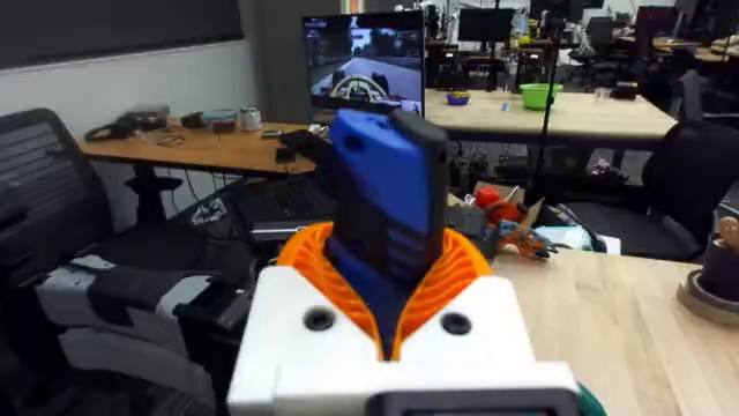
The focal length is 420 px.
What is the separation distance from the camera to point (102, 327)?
441 millimetres

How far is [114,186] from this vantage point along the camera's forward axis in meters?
2.166

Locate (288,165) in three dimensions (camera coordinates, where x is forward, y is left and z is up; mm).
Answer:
(1592, 326, 135)

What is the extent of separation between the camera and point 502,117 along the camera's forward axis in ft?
7.614

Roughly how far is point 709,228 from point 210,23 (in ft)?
9.859

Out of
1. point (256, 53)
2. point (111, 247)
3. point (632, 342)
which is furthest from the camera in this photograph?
point (256, 53)

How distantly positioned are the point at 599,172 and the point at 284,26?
7.840 ft

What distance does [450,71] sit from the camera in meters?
2.895

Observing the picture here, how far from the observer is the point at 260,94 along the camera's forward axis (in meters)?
3.466

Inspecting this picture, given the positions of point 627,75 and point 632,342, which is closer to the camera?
point 632,342

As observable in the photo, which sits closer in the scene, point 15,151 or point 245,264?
point 15,151

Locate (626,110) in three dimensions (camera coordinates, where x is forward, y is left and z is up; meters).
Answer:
(2.414, -1.441, 0.523)

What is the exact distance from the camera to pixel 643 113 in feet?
7.630

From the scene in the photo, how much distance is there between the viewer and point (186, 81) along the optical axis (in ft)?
8.774

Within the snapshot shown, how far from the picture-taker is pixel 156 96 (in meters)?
2.449

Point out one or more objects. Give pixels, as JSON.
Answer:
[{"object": "blue screwdriver", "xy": [387, 208]}]

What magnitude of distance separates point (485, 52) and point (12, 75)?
180.89 inches

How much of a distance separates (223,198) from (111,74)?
155.8 cm
